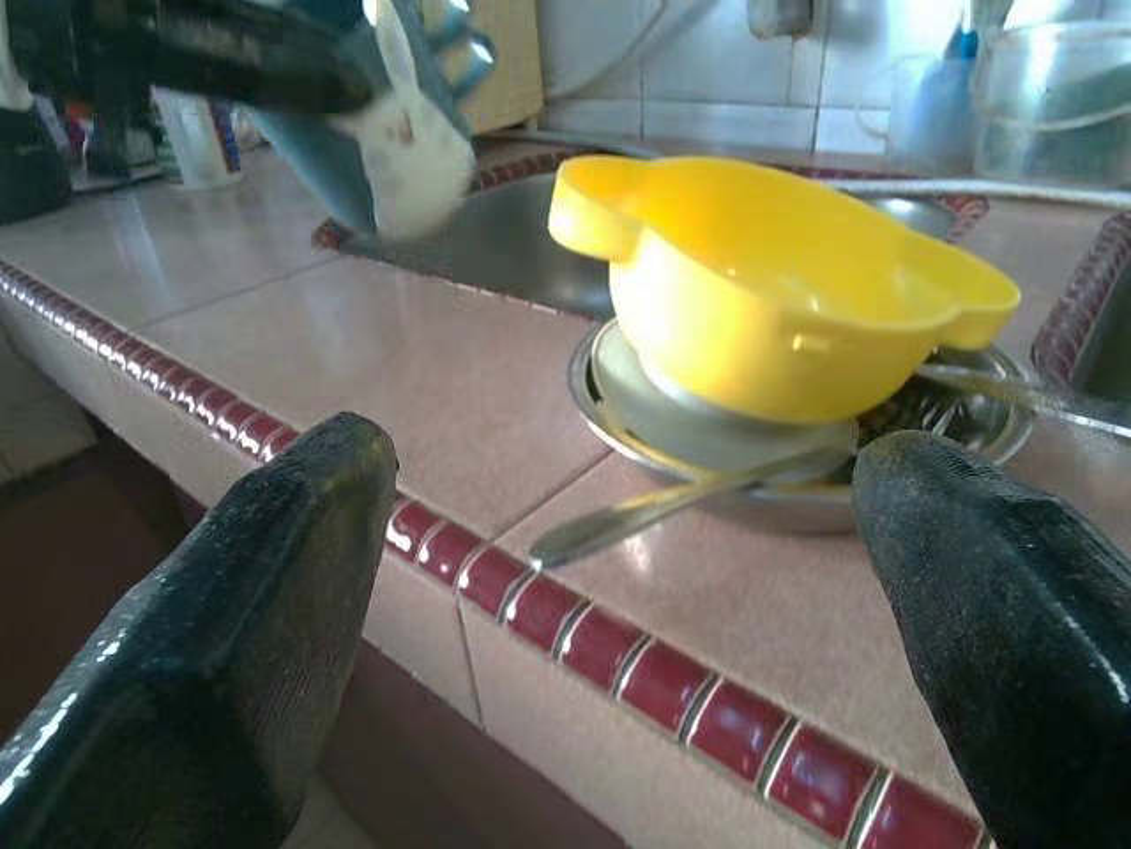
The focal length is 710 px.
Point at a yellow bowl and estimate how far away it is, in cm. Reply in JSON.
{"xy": [771, 296], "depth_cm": 18.0}
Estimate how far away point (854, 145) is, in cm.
61.7
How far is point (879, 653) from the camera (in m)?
0.169
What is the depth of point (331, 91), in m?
0.189
